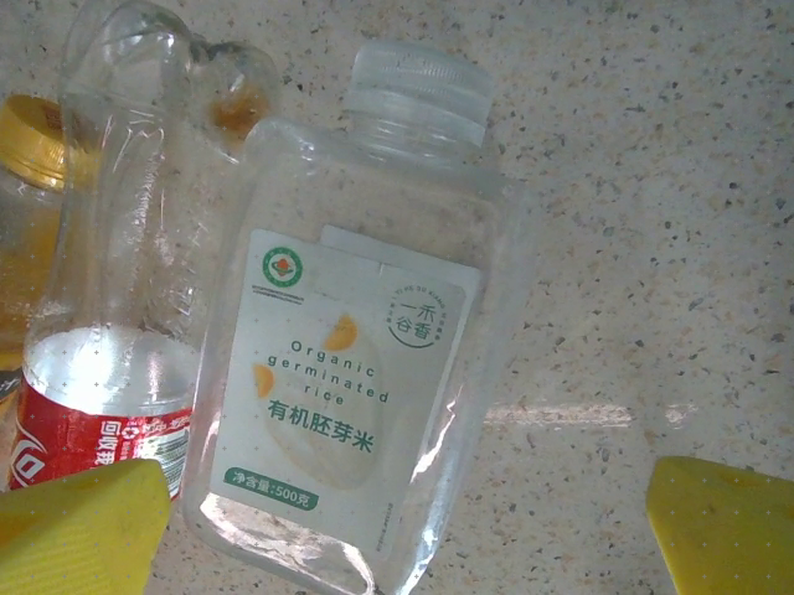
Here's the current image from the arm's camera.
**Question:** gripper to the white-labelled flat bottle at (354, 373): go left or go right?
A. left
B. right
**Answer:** A.

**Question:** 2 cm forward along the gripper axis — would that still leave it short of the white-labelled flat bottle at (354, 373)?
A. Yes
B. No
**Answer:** A.

